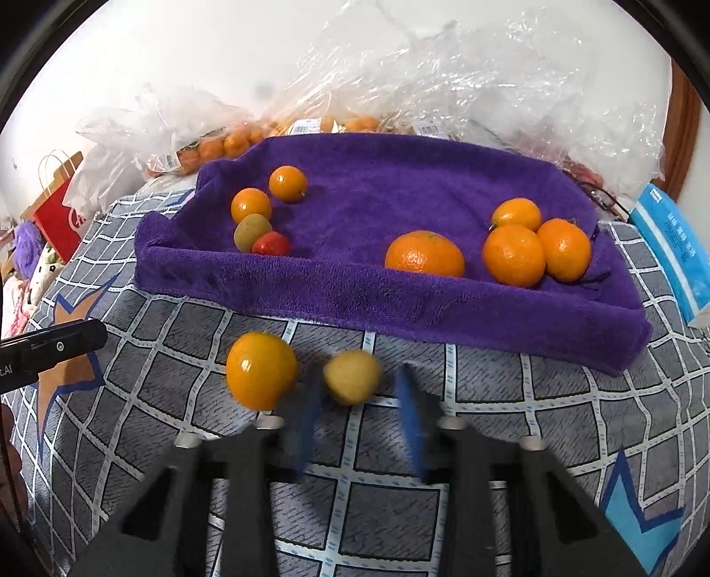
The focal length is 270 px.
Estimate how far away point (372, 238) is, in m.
0.184
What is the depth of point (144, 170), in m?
0.392
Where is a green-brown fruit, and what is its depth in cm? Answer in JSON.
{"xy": [251, 230], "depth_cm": 16.5}
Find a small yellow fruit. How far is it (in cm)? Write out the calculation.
Location: (353, 376)
Edges: (329, 390), (379, 362)
Size in the image = sqrt((379 - 329)**2 + (390 - 362)**2) = 57 px
True size ~ 2.4 cm
Distance = focal length * true size / size in the image = 270 * 2.4 / 57 = 11.4 cm
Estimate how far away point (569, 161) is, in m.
0.233
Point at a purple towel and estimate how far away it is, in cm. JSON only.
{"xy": [400, 187], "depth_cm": 23.0}
